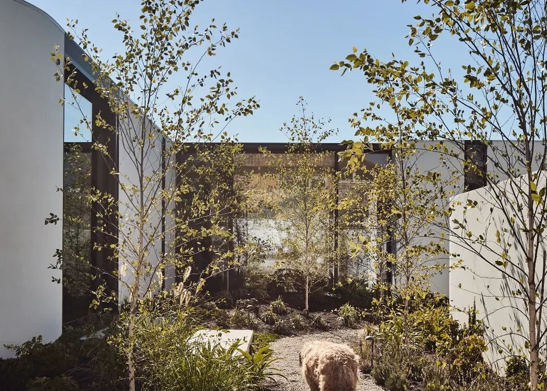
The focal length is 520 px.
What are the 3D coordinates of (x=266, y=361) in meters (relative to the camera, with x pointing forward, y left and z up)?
(6.45, 0.08, -2.10)

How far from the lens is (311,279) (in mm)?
11933

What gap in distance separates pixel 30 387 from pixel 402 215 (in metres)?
3.67

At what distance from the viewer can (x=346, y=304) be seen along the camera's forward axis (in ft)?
35.7

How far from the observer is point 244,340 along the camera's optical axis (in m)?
6.65

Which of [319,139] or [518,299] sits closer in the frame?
[518,299]

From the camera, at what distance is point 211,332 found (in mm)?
7263

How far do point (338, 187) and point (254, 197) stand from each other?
2.13 meters

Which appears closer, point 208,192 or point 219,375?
point 219,375

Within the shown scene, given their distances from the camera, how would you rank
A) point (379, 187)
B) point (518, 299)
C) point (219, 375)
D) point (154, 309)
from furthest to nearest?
1. point (379, 187)
2. point (154, 309)
3. point (518, 299)
4. point (219, 375)

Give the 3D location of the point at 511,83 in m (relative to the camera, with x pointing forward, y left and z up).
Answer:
(2.83, -1.32, 0.62)

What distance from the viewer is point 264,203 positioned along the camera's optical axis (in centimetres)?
1288

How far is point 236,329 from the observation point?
28.9 ft

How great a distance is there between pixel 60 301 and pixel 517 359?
18.6 feet

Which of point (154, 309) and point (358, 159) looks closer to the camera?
point (358, 159)

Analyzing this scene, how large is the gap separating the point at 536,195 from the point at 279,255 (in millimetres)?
10215

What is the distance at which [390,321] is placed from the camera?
7.38 metres

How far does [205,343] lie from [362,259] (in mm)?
6531

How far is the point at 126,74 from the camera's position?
5142 mm

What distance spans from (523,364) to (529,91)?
3677mm

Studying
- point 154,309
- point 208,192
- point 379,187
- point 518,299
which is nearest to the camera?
point 518,299

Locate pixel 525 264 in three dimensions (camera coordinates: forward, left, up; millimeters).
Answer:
(5435, -2707, -743)

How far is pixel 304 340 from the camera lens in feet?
29.4
